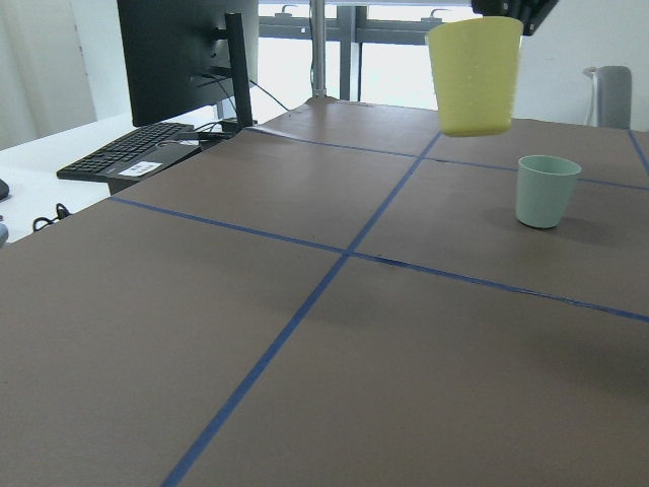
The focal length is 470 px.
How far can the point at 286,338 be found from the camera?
45.4cm

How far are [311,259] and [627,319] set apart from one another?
34.6 centimetres

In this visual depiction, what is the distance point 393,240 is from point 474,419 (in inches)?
11.38

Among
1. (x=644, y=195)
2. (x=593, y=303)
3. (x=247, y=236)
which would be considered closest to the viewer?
(x=593, y=303)

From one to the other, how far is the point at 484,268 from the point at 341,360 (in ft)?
0.775

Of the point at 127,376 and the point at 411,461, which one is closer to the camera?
the point at 411,461

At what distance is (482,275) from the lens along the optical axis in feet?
1.805

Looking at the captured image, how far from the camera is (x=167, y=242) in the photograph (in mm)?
614

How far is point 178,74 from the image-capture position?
91.7 centimetres

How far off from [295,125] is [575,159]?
23.56 inches

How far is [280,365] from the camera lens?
1.379ft

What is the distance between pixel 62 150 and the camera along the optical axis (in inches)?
41.11

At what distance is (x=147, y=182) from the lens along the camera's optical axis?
793 millimetres

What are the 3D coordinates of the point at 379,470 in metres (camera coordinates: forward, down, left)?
(0.330, 0.158, -0.039)

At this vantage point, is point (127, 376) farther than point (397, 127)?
No

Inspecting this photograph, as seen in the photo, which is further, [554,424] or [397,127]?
[397,127]

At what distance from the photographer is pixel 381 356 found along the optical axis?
43.1 centimetres

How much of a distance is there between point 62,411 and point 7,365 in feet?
0.291

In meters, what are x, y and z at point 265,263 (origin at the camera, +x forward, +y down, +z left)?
(0.571, 0.022, 0.072)

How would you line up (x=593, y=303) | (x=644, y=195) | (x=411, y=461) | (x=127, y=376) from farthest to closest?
(x=644, y=195) > (x=593, y=303) > (x=127, y=376) > (x=411, y=461)

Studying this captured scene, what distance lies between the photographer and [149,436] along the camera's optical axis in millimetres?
354

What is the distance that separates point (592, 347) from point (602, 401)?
69mm

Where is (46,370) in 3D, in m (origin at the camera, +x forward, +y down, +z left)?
(0.412, 0.110, 0.244)
